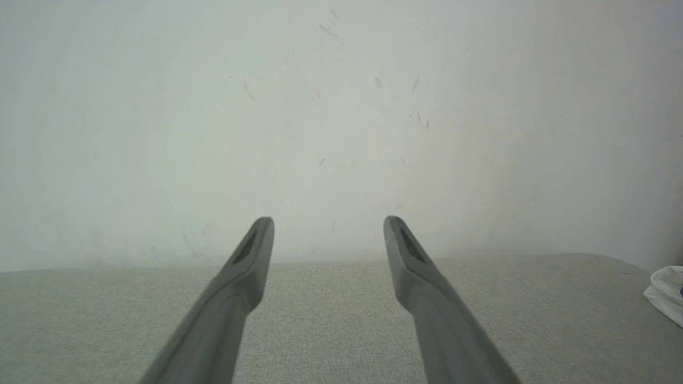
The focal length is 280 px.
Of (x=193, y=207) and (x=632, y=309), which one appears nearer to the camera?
(x=632, y=309)

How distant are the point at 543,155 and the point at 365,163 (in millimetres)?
368

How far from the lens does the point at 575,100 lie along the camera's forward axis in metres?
0.518

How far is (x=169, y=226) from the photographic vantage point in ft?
1.537

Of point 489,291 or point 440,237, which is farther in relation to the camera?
point 440,237

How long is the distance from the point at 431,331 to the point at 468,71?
0.491 metres

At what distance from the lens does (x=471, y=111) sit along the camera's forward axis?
48.5 cm

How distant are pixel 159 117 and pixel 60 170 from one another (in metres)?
0.176

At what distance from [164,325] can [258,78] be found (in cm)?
32.6

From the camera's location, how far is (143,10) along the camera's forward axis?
13.52 inches

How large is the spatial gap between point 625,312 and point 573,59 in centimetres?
42.3

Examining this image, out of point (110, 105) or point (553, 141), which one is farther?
point (553, 141)

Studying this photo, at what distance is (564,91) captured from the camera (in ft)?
1.657

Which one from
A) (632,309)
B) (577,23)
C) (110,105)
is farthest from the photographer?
(577,23)

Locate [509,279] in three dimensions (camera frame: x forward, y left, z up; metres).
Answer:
(0.369, -0.220, -0.116)

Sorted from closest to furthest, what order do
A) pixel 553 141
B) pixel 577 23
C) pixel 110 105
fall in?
pixel 110 105
pixel 577 23
pixel 553 141

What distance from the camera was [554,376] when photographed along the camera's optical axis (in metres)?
0.233

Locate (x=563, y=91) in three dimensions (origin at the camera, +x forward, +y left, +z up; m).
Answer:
(0.505, -0.411, 0.187)

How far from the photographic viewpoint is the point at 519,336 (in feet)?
0.901

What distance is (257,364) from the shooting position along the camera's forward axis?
232 mm

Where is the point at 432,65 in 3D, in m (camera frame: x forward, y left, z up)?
(0.440, -0.145, 0.202)

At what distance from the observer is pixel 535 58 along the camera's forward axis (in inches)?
18.44

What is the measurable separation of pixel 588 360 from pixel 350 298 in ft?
0.753
